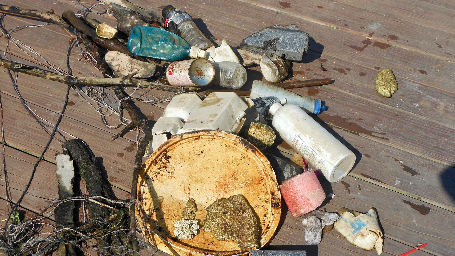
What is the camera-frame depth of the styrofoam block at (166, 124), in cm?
192.9
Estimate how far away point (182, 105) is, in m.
2.053
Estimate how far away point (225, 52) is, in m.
2.396
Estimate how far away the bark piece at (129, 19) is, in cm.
267.8
